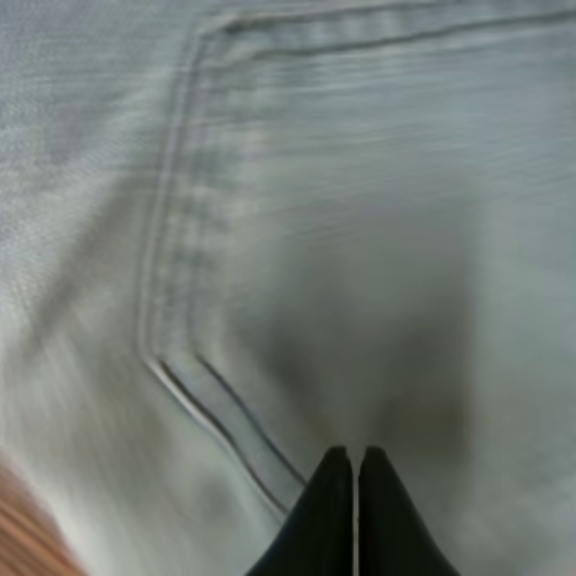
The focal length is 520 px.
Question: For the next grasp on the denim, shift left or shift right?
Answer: Right.

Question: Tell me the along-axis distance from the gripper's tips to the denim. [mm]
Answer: Approximately 128 millimetres.

